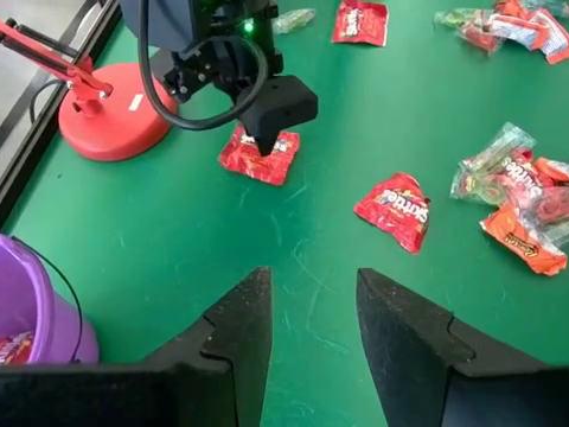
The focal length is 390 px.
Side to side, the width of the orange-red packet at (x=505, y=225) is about 3.0 centimeters.
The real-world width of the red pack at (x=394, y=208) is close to 6.9 centimeters.
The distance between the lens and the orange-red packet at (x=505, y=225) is 37.3 centimeters.
